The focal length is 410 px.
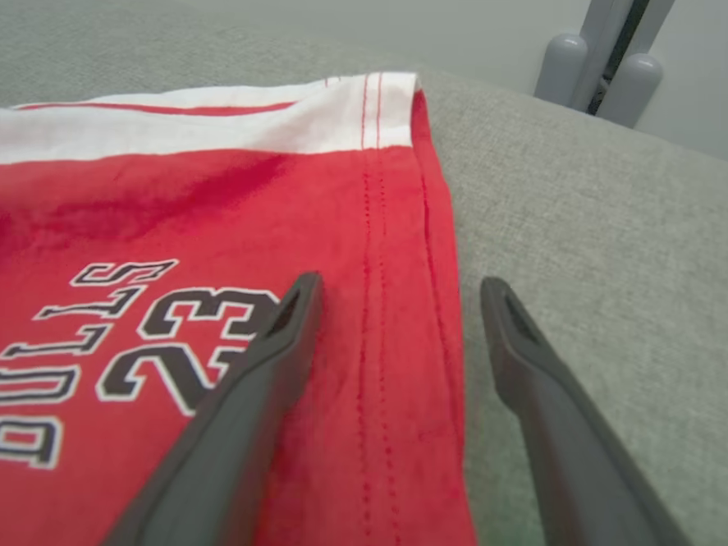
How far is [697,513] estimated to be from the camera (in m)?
0.10

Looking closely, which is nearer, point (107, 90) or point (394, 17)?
point (107, 90)

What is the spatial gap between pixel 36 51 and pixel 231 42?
0.10 meters

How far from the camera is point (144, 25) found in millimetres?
246

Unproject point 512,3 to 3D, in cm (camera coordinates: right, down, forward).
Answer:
(14.0, -25.5, 35.5)

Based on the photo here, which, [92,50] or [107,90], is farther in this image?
[92,50]

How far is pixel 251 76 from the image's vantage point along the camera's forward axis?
212 millimetres

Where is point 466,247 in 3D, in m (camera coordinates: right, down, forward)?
(0.037, -0.010, 0.143)

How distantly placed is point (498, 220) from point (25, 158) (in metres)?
0.19

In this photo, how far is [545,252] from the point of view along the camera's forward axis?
0.466ft

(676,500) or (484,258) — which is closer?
(676,500)

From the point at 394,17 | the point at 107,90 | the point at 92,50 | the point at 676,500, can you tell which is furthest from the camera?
the point at 394,17

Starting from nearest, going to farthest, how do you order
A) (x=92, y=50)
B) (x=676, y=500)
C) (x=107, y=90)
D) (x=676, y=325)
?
(x=676, y=500), (x=676, y=325), (x=107, y=90), (x=92, y=50)

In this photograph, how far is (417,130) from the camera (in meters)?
0.17

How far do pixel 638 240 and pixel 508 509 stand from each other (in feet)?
0.37

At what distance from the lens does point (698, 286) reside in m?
0.13

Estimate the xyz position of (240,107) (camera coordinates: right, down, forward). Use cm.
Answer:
(-5.5, -7.4, 18.1)

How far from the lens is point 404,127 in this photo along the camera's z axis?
0.17 metres

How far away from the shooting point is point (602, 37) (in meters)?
0.34

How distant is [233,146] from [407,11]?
35.2 centimetres

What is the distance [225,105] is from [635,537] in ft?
0.65

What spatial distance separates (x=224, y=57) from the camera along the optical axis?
224 millimetres

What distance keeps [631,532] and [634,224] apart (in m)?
0.14
